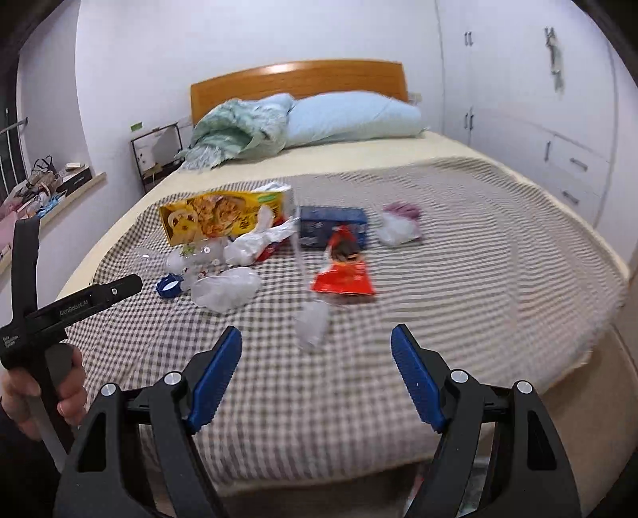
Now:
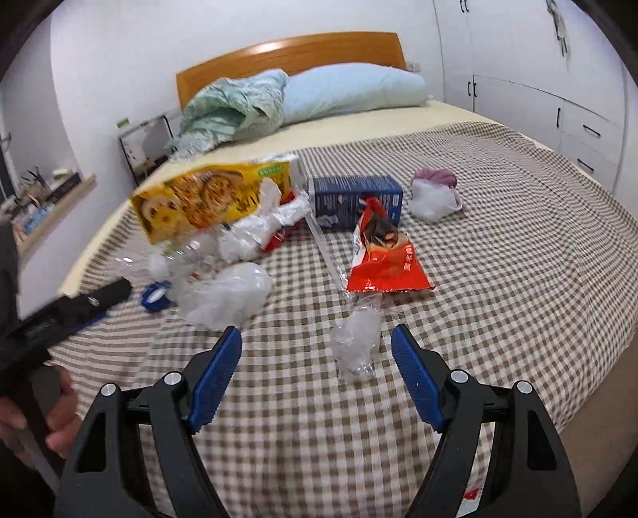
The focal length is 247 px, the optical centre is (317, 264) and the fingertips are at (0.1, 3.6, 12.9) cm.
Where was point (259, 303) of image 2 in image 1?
[250, 296]
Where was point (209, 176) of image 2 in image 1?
[221, 198]
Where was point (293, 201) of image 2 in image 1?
[282, 224]
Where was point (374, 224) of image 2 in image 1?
[342, 246]
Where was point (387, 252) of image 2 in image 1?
[344, 266]
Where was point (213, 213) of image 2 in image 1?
[221, 228]
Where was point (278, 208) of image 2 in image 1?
[271, 228]
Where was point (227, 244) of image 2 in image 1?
[230, 252]
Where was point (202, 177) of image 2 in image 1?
[216, 199]
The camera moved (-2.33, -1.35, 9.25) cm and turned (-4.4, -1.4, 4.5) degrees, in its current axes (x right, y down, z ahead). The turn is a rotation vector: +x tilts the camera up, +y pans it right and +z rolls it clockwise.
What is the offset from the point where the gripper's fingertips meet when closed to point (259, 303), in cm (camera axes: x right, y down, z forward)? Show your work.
Match in image 1: (250, 296)
Lens distortion: small
Corrected for the turn = (250, 296) rotated by (4.4, 1.4, -4.5) degrees = (259, 282)
Shift in y = 282 - 303 = -21 px
Pixels from centre = 282 - 264 = 18 px
Depth = (focal length * move down - pixels from centre * move ahead) / shift = (247 * (-1.35) - 18 * 9.25) / (-21) = (-333.45 - 166.5) / (-21) = -499.95 / (-21) = 23.8 cm
Right of the camera ~ -5.8 cm
Down from the camera ~ 3.8 cm
From the fingertips = (right, down, depth) - fingertips = (-5.8, 3.8, 23.8) - (0.1, 3.6, 12.9) = (-5.9, 0.2, 10.9) cm
Would the fingertips close on that exact spot? no
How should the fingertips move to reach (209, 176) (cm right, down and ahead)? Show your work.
Match in image 1: (221, 198)
Lens distortion: too large to triangulate
Depth ~ 26.0 cm
Right of the camera ~ -12.9 cm
Down from the camera ~ -10.5 cm
From the fingertips = (right, down, depth) - fingertips = (-12.9, -10.5, 26.0) - (0.1, 3.6, 12.9) = (-13.0, -14.1, 13.1) cm
Would the fingertips close on that exact spot? no
